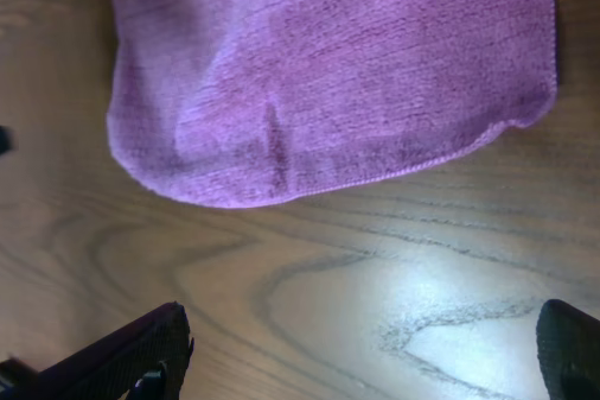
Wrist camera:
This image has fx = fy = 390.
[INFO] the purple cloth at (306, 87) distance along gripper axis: 0.140 meters
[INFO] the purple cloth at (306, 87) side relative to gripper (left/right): Left
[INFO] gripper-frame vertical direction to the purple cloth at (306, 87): Up
